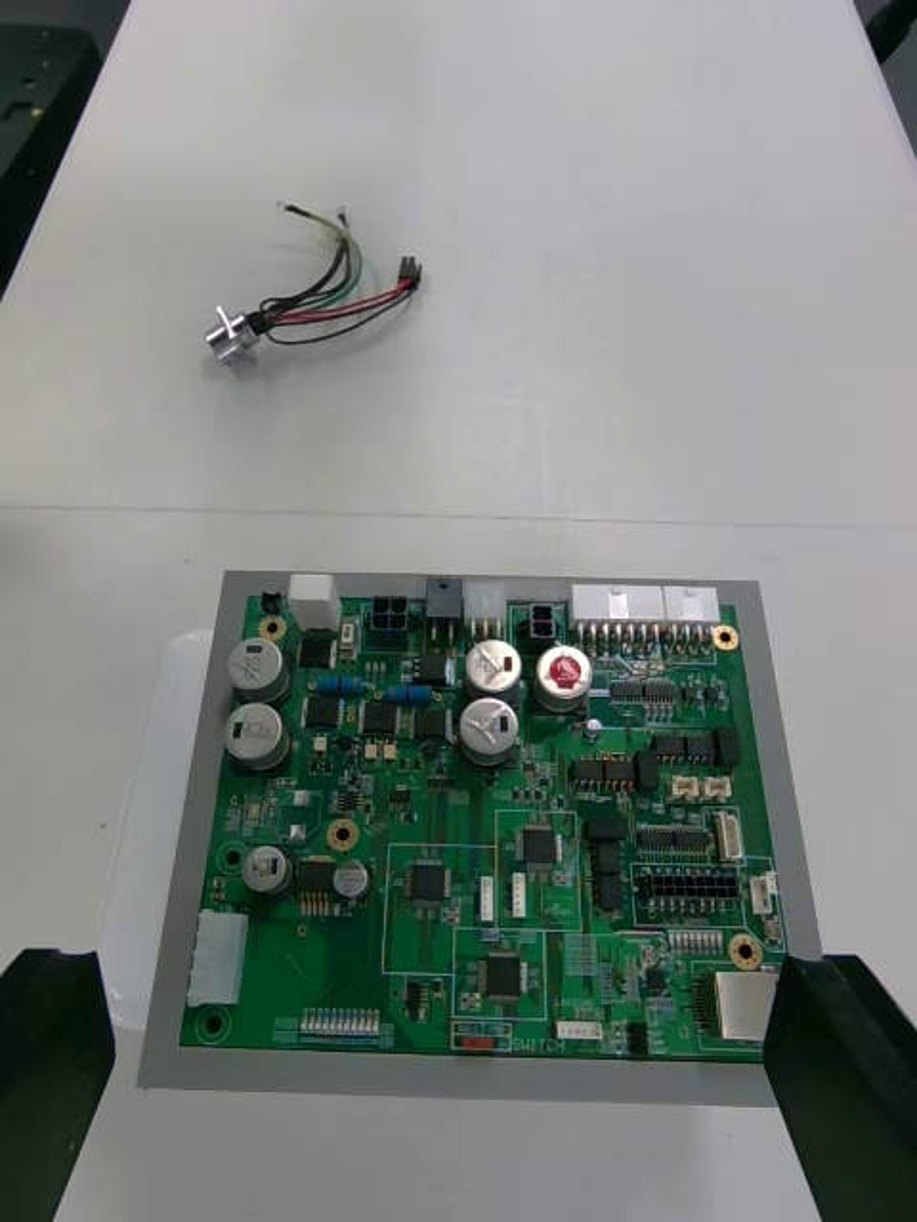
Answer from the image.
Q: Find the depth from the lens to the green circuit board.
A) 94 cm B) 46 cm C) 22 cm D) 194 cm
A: C) 22 cm
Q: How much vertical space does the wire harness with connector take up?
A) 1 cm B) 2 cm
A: B) 2 cm
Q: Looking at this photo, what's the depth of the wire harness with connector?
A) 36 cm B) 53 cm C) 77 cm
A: B) 53 cm
